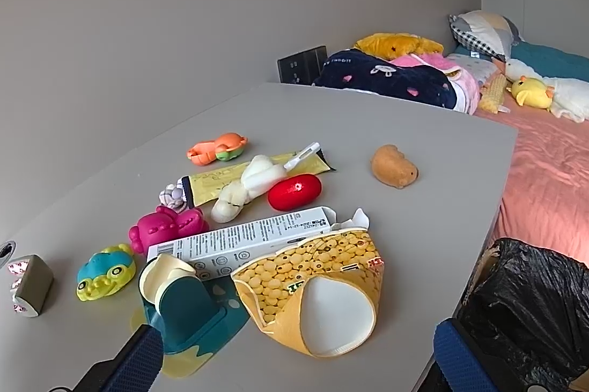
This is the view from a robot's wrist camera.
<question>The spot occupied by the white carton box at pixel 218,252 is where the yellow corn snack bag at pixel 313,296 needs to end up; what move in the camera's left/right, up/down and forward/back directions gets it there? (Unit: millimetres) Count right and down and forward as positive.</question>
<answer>-64, -19, 59</answer>
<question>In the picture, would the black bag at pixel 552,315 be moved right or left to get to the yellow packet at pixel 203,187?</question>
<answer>left</answer>
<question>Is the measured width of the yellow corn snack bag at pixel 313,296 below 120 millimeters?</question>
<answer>yes</answer>
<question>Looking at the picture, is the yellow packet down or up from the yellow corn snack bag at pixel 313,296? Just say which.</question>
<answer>up</answer>
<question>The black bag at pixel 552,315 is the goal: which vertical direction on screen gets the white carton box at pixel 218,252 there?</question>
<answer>down</answer>
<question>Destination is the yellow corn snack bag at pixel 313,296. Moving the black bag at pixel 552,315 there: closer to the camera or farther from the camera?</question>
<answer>closer</answer>
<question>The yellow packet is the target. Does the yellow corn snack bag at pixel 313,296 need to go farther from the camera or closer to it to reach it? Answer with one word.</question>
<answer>farther</answer>
